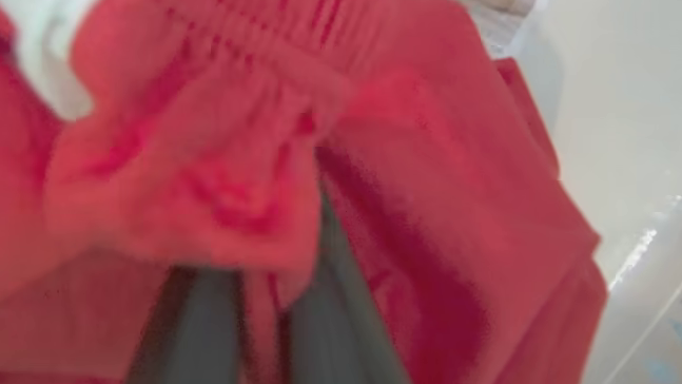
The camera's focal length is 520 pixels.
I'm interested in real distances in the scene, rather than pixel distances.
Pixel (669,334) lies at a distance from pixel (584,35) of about 7.9 cm.
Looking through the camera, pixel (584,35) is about 14.1 cm away.
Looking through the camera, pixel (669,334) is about 14.4 cm away.
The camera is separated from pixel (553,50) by 14.2 cm.
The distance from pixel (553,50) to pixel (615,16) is 1.7 cm.
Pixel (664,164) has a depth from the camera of 14.9 cm.
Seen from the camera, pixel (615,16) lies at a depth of 13.9 cm.
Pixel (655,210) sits 15.1 cm from the camera.
